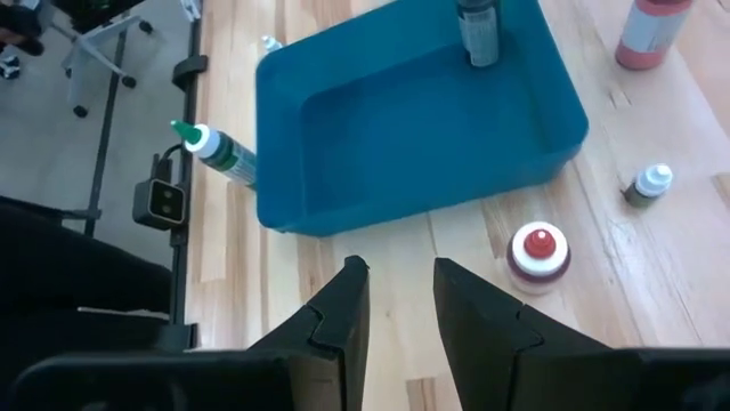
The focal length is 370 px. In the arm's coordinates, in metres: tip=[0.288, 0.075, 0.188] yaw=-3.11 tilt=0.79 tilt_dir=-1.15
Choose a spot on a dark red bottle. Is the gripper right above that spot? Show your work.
Dark red bottle: at (537, 254)
Spot straight below the gripper: (474, 318)
Error right in the image ≈ 0.045 m
Error up in the image ≈ 0.024 m
Image right, in the arm's axes = (cos(yaw), sin(yaw)) = (cos(-3.11), sin(-3.11)) = (-1.000, -0.032)
Image up, in the arm's axes = (-sin(yaw), cos(yaw)) = (0.032, -1.000)
Move = error right × image right + error up × image up = 0.045 × (-1.000, -0.032) + 0.024 × (0.032, -1.000) = (-0.044, -0.025) m
Target = tip + move = (0.288, 0.075) + (-0.044, -0.025) = (0.244, 0.050) m
Distance to move = √((-0.044)² + (-0.025)²) = 0.051 m
Lined up (within 0.02 m)? 0.051 ≥ 0.02, so no
